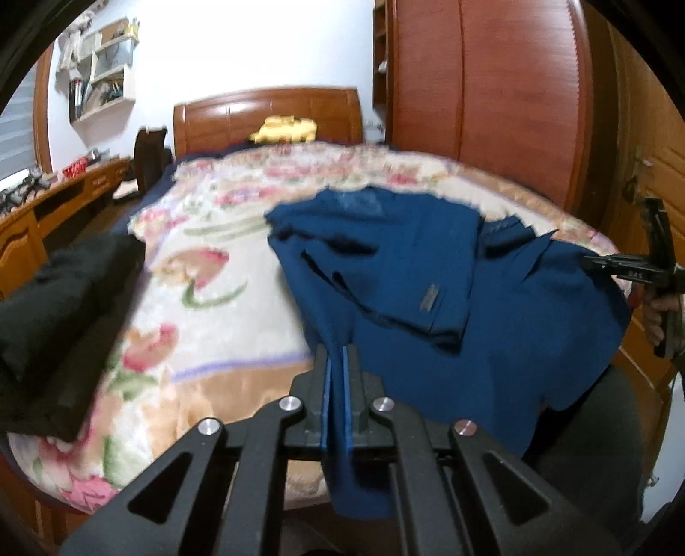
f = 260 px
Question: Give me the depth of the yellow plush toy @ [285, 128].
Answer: 154.7 centimetres from the camera.

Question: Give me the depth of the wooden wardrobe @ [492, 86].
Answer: 79.1 centimetres from the camera.

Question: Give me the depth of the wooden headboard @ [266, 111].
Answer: 160.6 centimetres from the camera.

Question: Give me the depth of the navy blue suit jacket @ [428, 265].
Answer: 33.2 centimetres from the camera.

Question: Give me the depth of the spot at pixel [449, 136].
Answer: 119.4 centimetres from the camera.

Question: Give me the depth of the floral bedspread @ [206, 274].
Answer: 38.1 centimetres from the camera.

